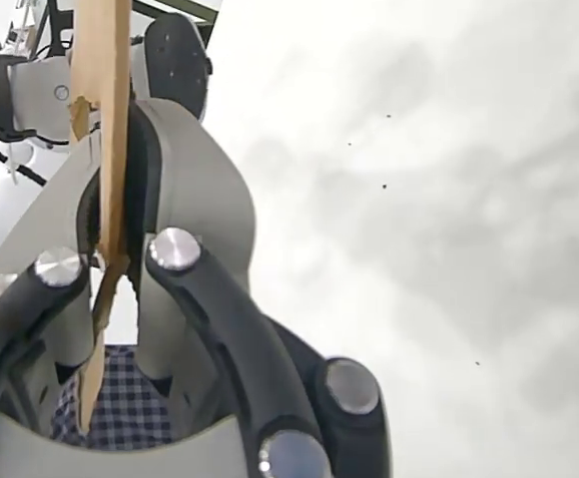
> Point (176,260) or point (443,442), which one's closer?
point (176,260)
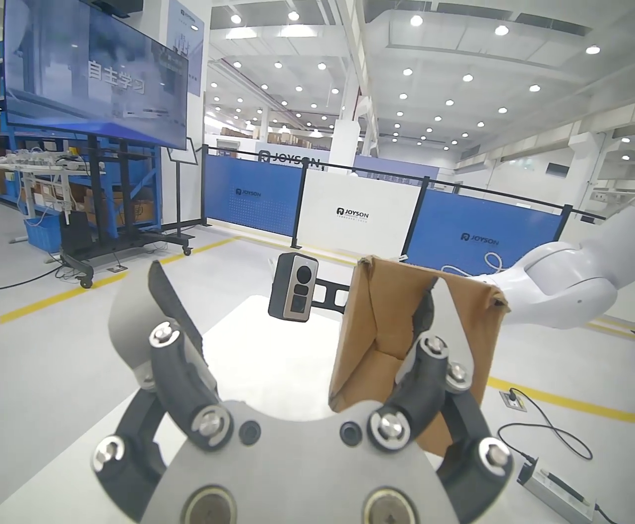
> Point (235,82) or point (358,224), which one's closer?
point (358,224)
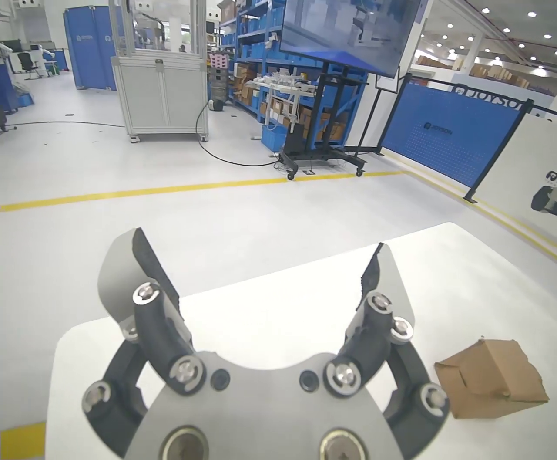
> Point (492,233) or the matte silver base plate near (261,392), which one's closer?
the matte silver base plate near (261,392)
